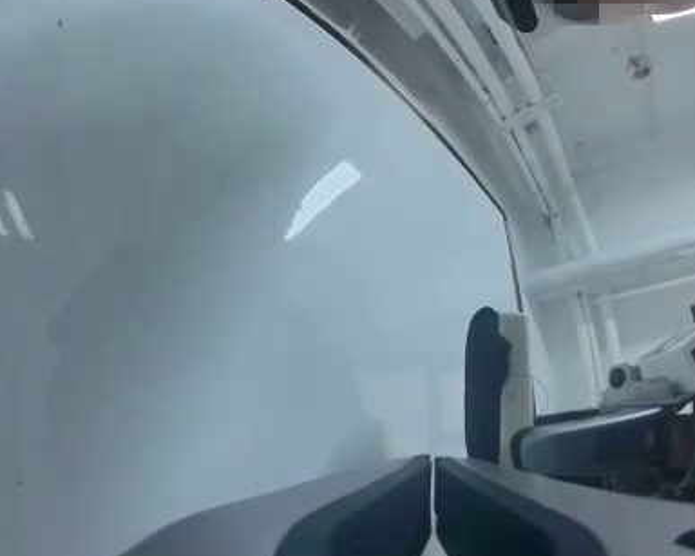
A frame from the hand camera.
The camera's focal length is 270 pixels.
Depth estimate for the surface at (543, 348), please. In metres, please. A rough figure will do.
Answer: Along the camera's viewing axis, the surface at (543, 348) is 1.6 m out.
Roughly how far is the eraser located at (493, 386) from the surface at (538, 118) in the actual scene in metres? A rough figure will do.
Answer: The 3D distance between the eraser located at (493, 386) and the surface at (538, 118) comes to 1.9 m.
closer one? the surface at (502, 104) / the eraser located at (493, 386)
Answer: Looking at the surface at (502, 104) and the eraser located at (493, 386), the camera sits closer to the eraser located at (493, 386).
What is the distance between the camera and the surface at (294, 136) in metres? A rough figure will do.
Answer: The camera is separated from the surface at (294, 136) by 0.3 m.
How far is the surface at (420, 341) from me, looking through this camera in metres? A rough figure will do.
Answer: The surface at (420, 341) is at a depth of 0.3 m.
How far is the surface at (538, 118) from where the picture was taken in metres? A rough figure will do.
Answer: The z-distance from the camera to the surface at (538, 118) is 1.3 m.
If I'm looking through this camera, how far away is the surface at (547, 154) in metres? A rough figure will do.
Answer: From where the picture was taken, the surface at (547, 154) is about 1.6 m away.
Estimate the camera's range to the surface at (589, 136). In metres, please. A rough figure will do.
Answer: The estimated depth of the surface at (589, 136) from the camera is 1.7 m.
